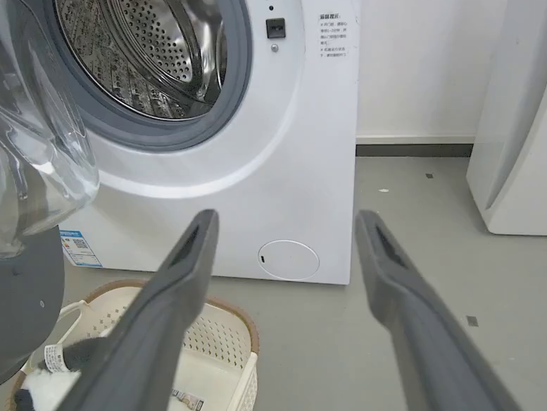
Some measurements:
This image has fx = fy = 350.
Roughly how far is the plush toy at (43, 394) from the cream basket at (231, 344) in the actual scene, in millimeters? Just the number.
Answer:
250
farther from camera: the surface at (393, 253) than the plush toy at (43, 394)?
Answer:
no
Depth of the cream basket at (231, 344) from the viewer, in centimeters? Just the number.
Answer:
54.5
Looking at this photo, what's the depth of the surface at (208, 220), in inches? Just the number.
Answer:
4.1
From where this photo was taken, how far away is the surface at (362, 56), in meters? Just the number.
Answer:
0.859
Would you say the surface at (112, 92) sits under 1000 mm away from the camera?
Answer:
yes
